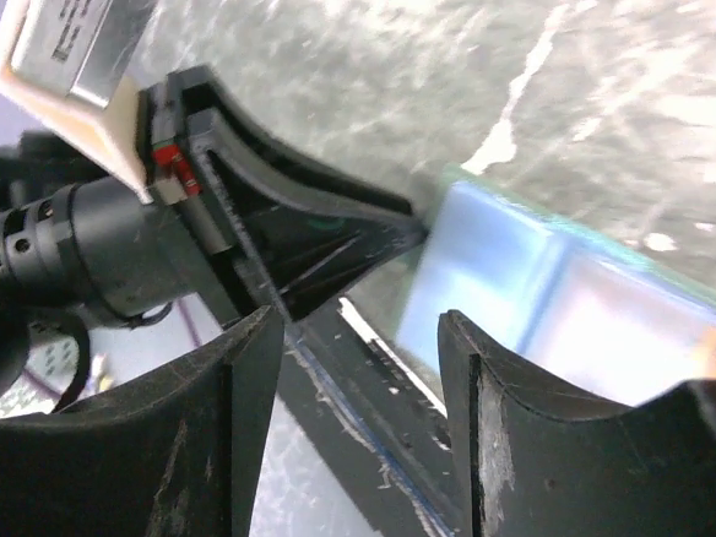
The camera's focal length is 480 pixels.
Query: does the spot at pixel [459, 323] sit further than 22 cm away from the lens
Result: no
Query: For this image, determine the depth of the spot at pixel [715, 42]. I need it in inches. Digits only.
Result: 6.1
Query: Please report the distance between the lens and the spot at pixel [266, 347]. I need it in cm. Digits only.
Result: 13.8
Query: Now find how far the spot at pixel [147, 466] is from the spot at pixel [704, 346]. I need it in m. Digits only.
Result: 0.186
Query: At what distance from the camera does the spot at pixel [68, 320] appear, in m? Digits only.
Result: 0.189
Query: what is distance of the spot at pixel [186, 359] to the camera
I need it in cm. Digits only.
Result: 10.5
